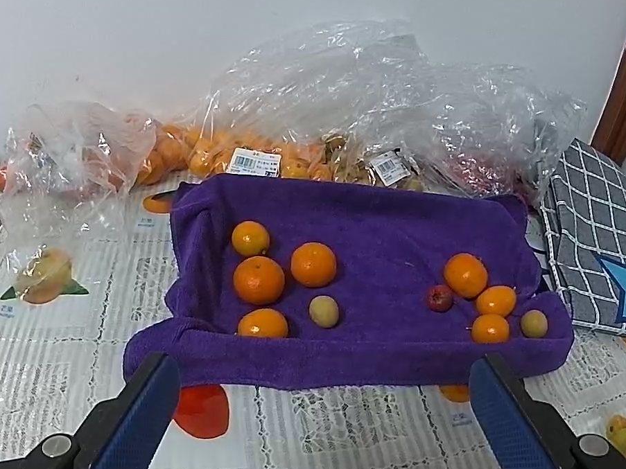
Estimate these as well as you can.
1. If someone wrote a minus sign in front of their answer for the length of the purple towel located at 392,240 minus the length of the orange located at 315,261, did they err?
Yes.
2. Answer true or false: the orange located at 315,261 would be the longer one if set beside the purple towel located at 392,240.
False.
